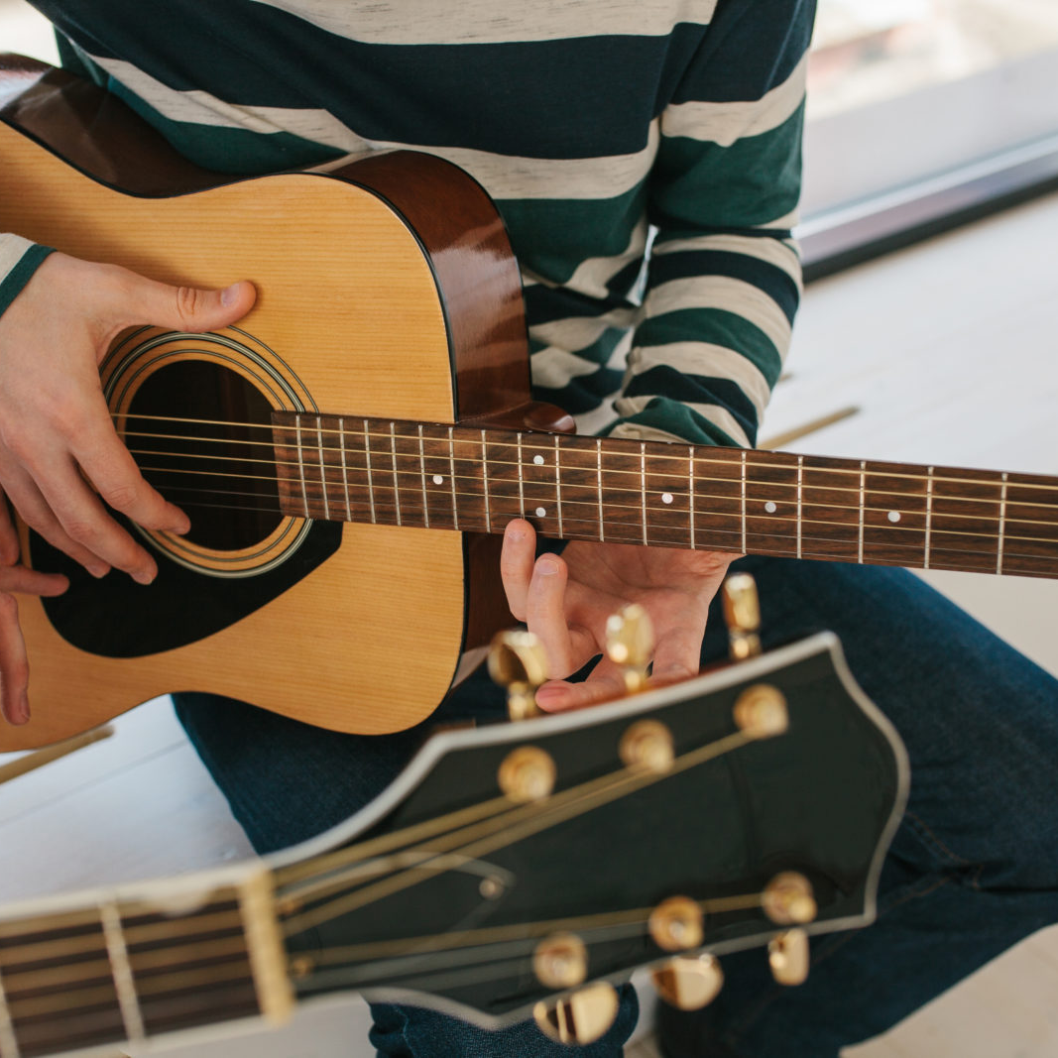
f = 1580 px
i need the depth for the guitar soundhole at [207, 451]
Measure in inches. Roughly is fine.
~27in
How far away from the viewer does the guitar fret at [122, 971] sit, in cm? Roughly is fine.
~47cm
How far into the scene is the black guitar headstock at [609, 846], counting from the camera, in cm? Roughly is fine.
~49cm
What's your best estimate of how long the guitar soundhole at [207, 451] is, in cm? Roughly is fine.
~9cm
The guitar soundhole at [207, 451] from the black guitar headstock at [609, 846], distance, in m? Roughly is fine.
~0.30m
